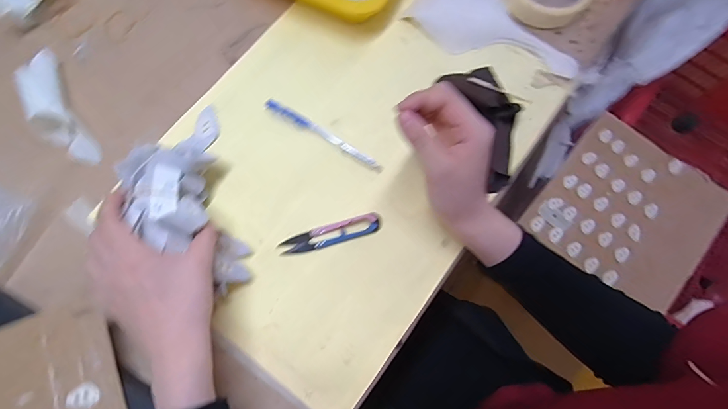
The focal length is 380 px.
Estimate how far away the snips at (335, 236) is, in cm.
37.3
